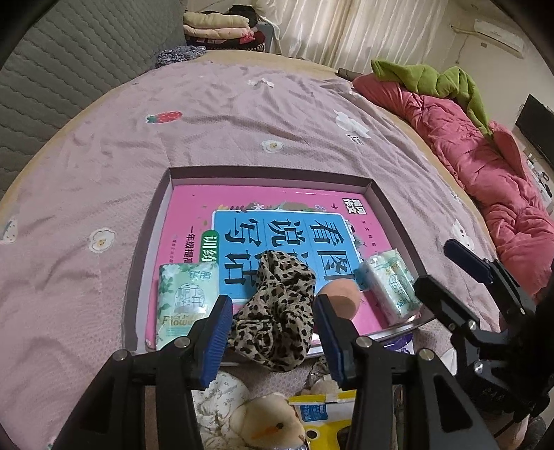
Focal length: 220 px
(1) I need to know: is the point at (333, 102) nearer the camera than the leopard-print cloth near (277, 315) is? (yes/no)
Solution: no
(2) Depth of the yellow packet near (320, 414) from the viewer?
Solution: around 10.7 centimetres
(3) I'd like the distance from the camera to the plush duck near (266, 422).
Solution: around 10.3 centimetres
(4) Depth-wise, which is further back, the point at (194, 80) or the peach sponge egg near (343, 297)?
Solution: the point at (194, 80)
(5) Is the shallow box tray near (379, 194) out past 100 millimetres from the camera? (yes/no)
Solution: yes
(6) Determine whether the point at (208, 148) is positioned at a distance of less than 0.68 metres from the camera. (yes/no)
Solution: yes
